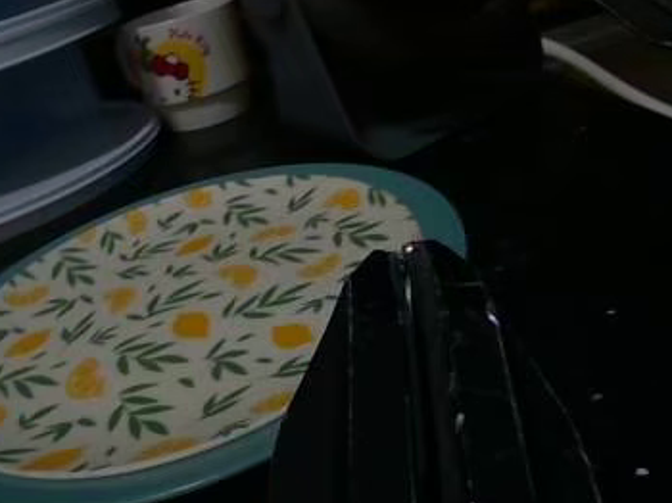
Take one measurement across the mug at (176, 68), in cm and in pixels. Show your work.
Actual span ~ 8.6 cm
Edges: (129, 81), (242, 52)
Apparent span = sqrt((242 - 129)**2 + (81 - 52)**2) = 117 px
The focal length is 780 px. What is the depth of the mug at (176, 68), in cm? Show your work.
Depth = focal length * actual span / apparent span = 780 * 8.6 / 117 = 57.3 cm
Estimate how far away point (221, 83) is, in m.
0.549
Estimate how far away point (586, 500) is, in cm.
6.7
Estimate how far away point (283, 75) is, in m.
0.434
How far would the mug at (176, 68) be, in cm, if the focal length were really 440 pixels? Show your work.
Depth = focal length * actual span / apparent span = 440 * 8.6 / 117 = 32.3 cm
